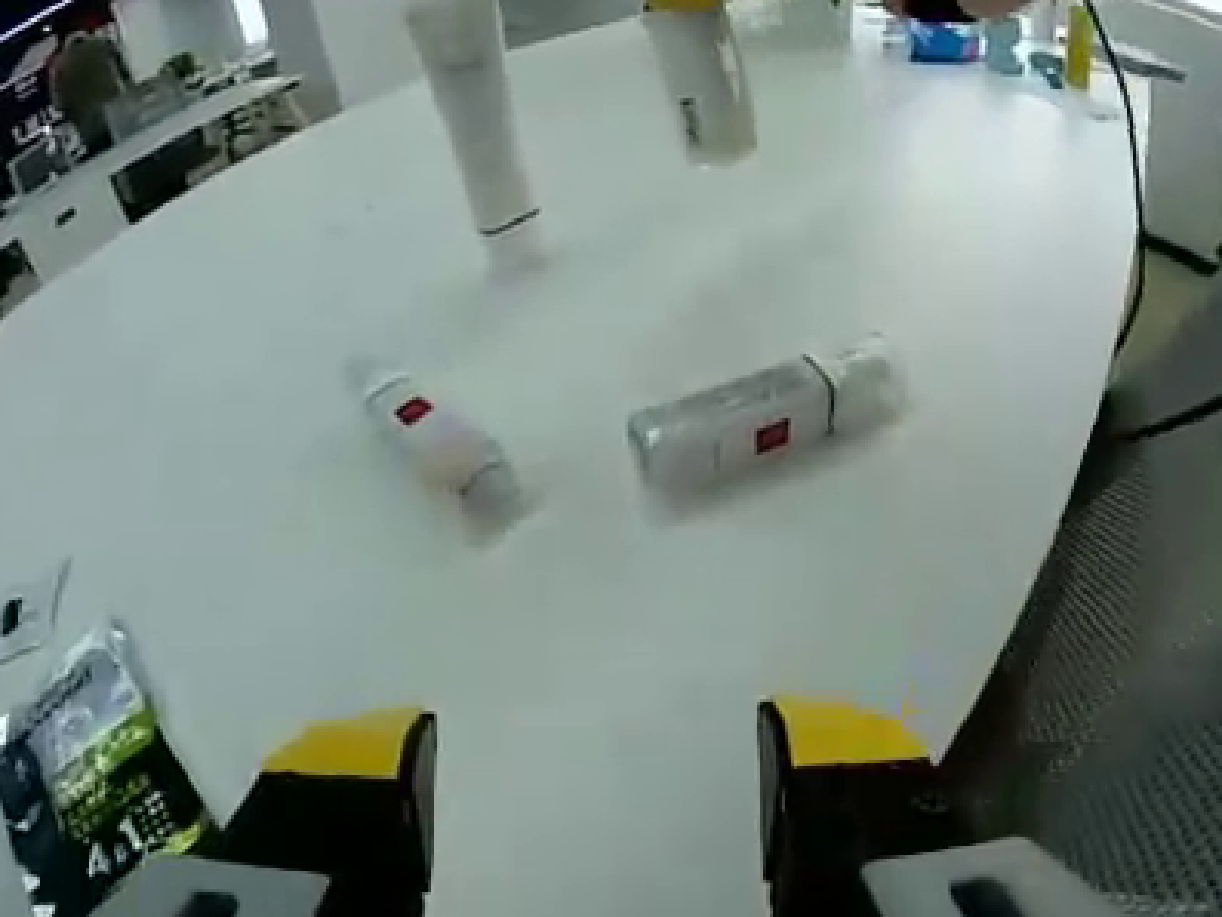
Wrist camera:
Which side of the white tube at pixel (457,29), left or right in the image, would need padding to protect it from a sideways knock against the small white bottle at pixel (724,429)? Right.
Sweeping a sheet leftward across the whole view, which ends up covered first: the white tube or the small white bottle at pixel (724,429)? The small white bottle.
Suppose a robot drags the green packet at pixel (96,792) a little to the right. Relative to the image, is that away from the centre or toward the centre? Toward the centre.
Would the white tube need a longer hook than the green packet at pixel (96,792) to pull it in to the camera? Yes.
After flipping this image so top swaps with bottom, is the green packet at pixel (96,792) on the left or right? Left.
